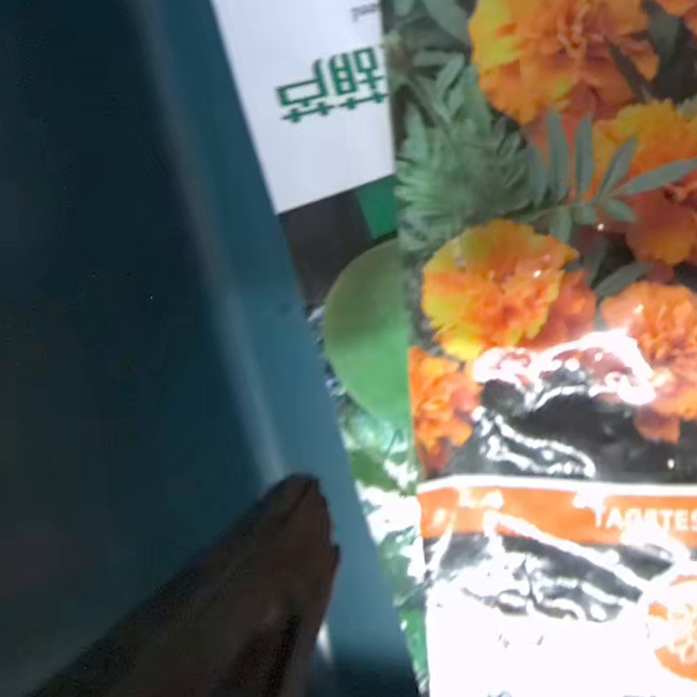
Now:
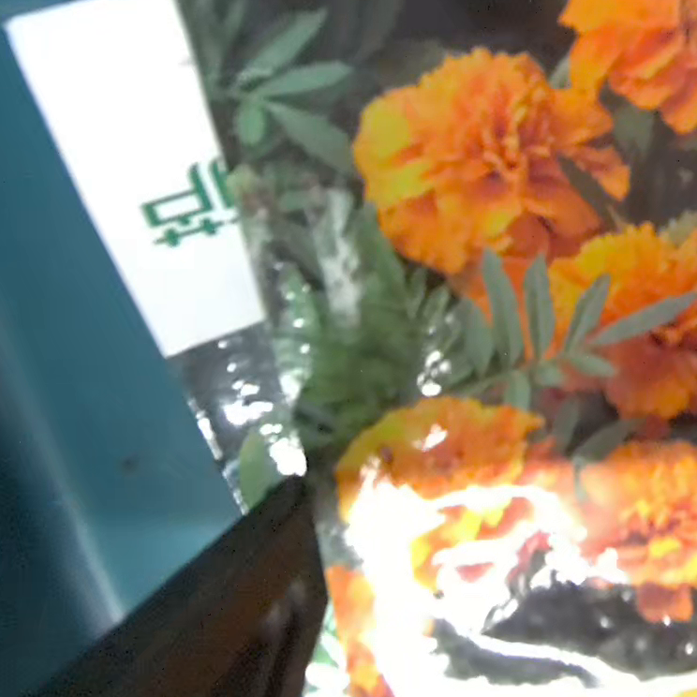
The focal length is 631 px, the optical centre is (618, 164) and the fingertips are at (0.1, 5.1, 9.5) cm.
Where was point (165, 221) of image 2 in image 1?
[292, 102]
